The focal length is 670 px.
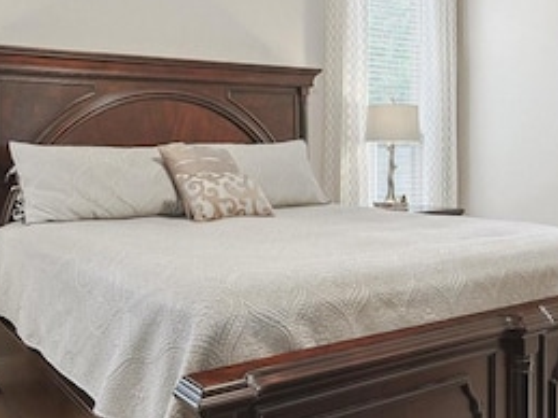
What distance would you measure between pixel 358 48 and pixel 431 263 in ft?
9.48

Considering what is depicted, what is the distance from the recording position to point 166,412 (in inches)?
54.1

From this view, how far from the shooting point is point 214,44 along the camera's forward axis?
390 cm

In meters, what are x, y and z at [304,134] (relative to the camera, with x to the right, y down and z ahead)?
(0.15, -0.47, 4.17)

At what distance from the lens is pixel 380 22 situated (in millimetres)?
4737

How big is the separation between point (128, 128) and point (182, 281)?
204 cm

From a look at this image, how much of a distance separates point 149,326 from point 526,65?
13.2ft

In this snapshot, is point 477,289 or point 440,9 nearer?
point 477,289

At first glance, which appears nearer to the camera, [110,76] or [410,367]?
[410,367]

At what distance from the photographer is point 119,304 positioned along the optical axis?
1.67 metres

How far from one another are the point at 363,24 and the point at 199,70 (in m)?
1.38

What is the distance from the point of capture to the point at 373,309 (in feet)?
5.43

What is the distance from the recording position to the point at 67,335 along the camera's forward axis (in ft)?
6.26

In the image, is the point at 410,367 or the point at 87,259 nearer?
the point at 410,367

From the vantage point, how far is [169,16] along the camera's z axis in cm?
370

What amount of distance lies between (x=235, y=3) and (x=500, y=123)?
2215 mm

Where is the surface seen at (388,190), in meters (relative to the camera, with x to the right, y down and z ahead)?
(0.73, -0.14, 4.62)

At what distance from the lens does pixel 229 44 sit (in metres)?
3.97

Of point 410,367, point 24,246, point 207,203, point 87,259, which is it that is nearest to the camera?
point 410,367

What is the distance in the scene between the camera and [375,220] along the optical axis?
2848 mm

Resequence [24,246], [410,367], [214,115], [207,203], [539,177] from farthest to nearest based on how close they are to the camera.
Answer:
[539,177]
[214,115]
[207,203]
[24,246]
[410,367]

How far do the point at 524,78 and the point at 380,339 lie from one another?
12.4 ft

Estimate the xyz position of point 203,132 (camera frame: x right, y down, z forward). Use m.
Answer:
(-0.44, -0.44, 3.72)
